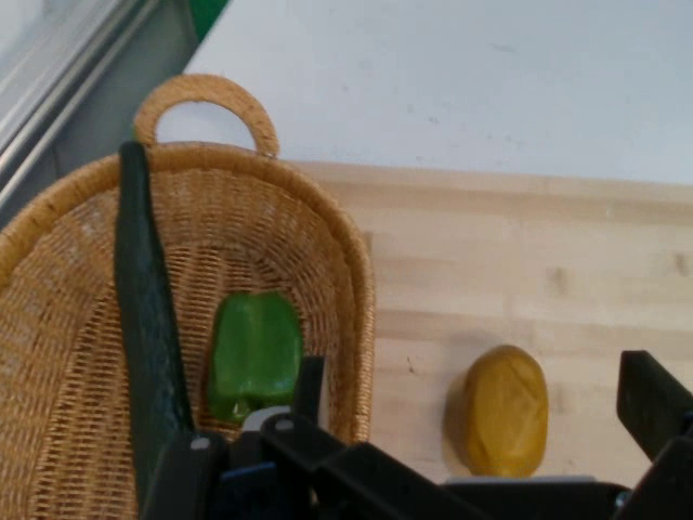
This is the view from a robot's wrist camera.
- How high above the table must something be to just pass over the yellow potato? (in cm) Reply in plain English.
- It reaches 5.2 cm.
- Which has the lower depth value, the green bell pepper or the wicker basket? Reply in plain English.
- The green bell pepper is closer to the camera.
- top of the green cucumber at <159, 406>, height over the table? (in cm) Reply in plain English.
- Its top is 9.3 cm up.
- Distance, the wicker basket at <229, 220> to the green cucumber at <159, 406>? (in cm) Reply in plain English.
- It comes to 17.2 cm.
